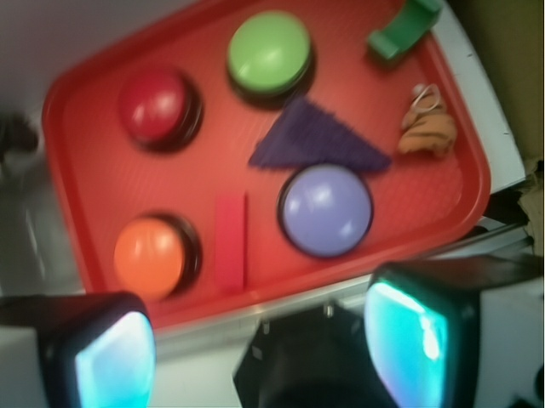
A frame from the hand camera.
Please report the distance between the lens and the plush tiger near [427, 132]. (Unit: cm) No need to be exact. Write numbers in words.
Twenty-one centimetres.
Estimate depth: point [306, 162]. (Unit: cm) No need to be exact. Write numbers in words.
Twenty-five centimetres.
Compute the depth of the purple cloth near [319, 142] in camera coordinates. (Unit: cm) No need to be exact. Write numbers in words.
Twenty-five centimetres.
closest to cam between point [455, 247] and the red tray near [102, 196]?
Point [455, 247].
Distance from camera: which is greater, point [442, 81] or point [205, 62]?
Point [205, 62].
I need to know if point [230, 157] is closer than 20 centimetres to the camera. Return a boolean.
False
